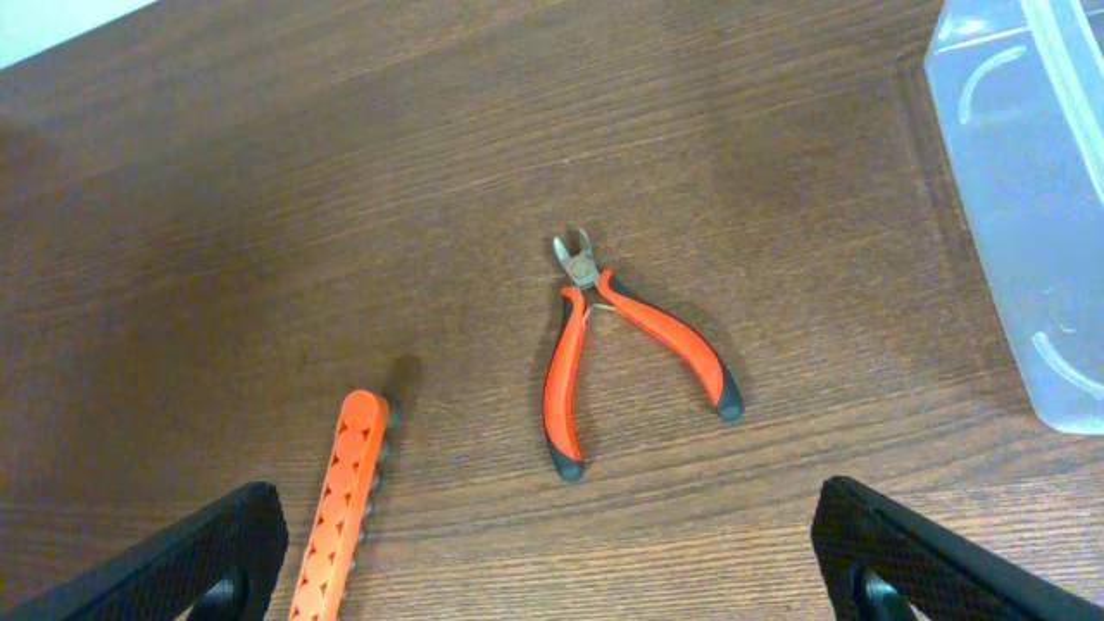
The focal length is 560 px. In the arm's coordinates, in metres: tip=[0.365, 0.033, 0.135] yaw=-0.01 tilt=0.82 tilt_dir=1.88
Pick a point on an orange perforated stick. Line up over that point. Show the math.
Orange perforated stick: pixel (366, 411)
Going straight down, the gripper lands at: (663, 501)
Offset right in the image ≈ -0.127 m
Offset up in the image ≈ 0.038 m
Image right, in the arm's axes = (cos(yaw), sin(yaw)) = (cos(-0.01), sin(-0.01)) = (1.000, -0.010)
Image up, in the arm's axes = (-sin(yaw), cos(yaw)) = (0.010, 1.000)
Move = offset right · image right + offset up · image up = -0.127 · (1.000, -0.010) + 0.038 · (0.010, 1.000) = (-0.127, 0.039) m
Goal = tip + move = (0.365, 0.033) + (-0.127, 0.039) = (0.238, 0.072) m
Distance to move = √((-0.127)² + 0.039²) = 0.133 m
Lined up already (within 0.02 m)? 0.133 ≥ 0.02, so no
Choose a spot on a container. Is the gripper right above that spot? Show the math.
Container: pixel (1044, 78)
Going straight down, the gripper lands at: (663, 501)
Offset right in the image ≈ 0.114 m
Offset up in the image ≈ 0.103 m
Image right, in the arm's axes = (cos(yaw), sin(yaw)) = (cos(-0.01), sin(-0.01)) = (1.000, -0.010)
Image up, in the arm's axes = (-sin(yaw), cos(yaw)) = (0.010, 1.000)
Move = offset right · image right + offset up · image up = 0.114 · (1.000, -0.010) + 0.103 · (0.010, 1.000) = (0.115, 0.102) m
Goal = tip + move = (0.365, 0.033) + (0.115, 0.102) = (0.480, 0.135) m
Distance to move = √(0.115² + 0.102²) = 0.154 m
Lined up (within 0.02 m)? 0.154 ≥ 0.02, so no
